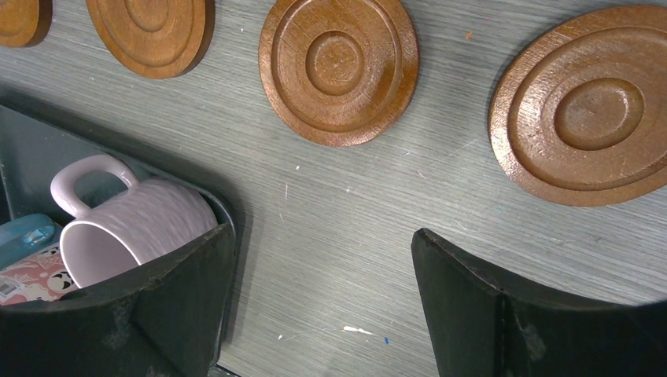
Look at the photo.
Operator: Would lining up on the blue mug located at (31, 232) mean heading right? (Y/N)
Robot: N
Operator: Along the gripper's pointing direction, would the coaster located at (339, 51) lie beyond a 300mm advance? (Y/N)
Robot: N
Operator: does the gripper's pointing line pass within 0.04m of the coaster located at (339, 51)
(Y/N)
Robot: Y
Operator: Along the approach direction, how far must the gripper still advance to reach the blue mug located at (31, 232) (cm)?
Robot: 10.8cm
